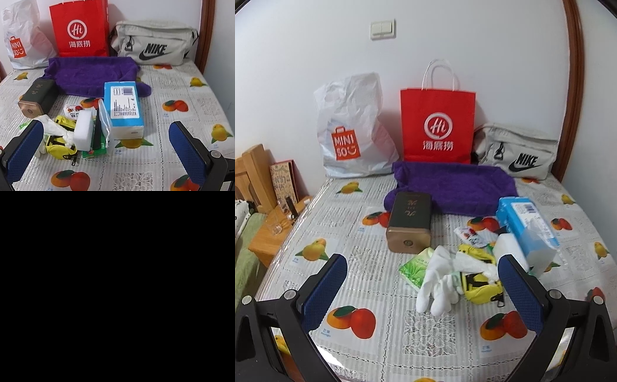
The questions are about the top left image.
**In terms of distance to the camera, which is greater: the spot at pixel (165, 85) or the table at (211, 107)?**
the spot at pixel (165, 85)

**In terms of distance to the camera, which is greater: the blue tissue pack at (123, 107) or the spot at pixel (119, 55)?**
the spot at pixel (119, 55)

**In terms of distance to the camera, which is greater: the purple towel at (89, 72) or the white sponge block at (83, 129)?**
the purple towel

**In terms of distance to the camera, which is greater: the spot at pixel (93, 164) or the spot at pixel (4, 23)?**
the spot at pixel (4, 23)

